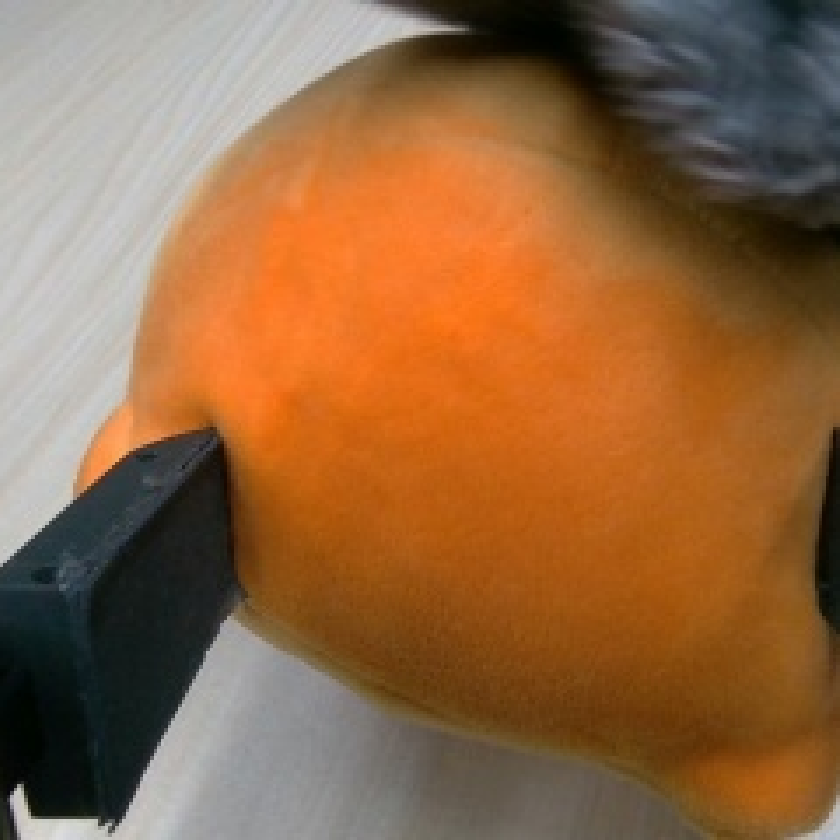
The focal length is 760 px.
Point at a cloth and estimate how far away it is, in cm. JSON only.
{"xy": [838, 106], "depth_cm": 8.0}
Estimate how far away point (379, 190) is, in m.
0.093
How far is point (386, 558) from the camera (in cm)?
8.4
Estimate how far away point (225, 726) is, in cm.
16.7
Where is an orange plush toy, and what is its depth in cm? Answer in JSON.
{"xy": [519, 400], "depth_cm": 7.9}
